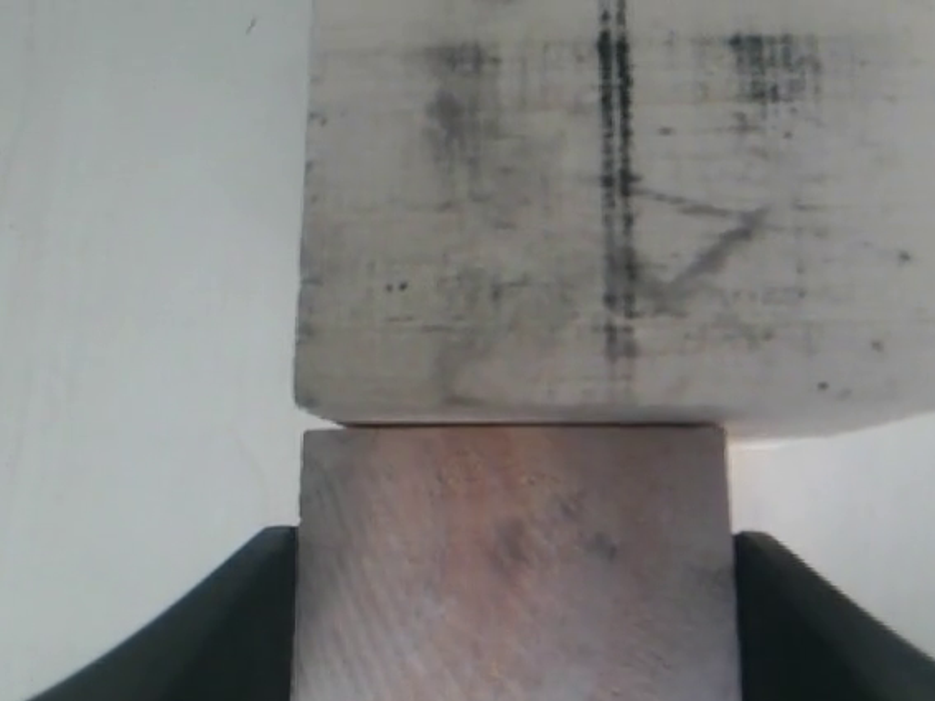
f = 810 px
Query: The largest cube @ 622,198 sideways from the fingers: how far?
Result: Estimate: 1.4 centimetres to the right.
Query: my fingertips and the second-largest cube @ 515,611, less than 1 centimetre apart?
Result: No.
